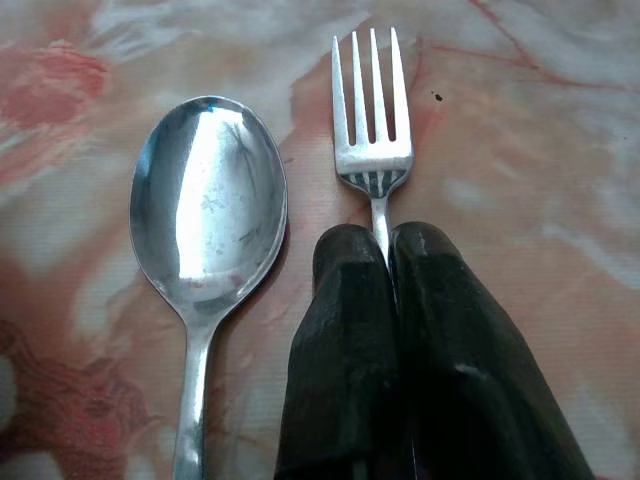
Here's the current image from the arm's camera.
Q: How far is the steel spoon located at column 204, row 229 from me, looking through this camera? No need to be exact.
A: 100 millimetres
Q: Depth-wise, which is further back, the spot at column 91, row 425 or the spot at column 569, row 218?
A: The spot at column 569, row 218
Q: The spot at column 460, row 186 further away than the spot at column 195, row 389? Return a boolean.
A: True
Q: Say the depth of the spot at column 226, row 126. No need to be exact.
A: 108 millimetres
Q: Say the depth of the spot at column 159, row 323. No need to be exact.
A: 102 millimetres
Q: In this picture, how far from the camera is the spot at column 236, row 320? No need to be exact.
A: 102 millimetres
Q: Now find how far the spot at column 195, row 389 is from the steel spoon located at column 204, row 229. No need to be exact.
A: 37 millimetres
